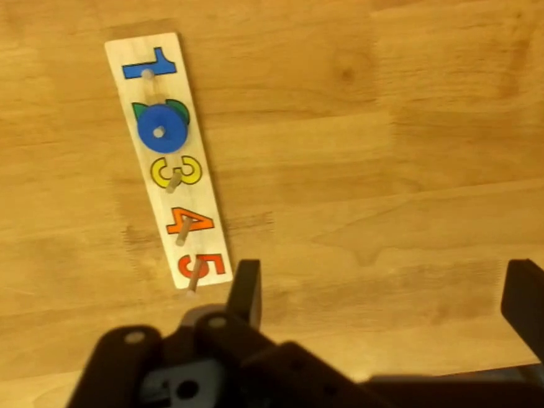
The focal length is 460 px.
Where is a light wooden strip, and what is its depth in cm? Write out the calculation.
Location: (197, 198)
Edges: (140, 36), (209, 284)
Size in the image = sqrt((209 - 140)**2 + (284 - 36)**2) = 257 px
Real size ~ 21.8 cm
Distance from the camera = focal length * real size / size in the image = 460 * 21.8 / 257 = 39.0 cm
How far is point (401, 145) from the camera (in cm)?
38.9
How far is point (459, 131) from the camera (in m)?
0.388
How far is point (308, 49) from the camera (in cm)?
35.3
